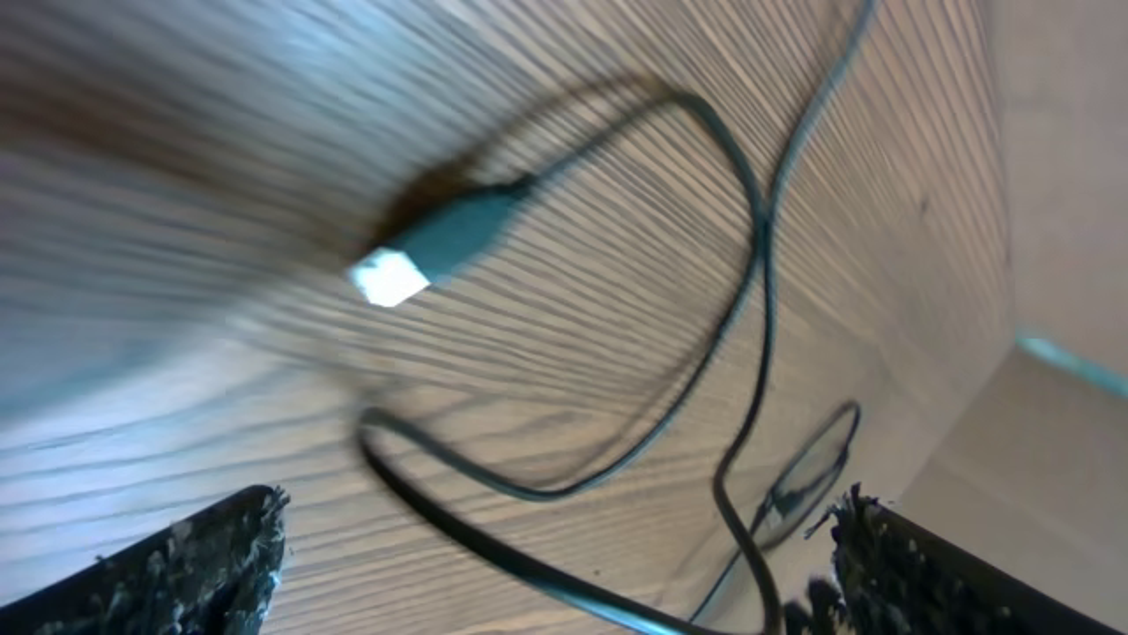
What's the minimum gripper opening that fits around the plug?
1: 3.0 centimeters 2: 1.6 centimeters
2: 1.6 centimeters

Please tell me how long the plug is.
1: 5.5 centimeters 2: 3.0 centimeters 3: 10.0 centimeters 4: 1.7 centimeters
1: 5.5 centimeters

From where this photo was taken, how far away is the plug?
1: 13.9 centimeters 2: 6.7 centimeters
1: 13.9 centimeters

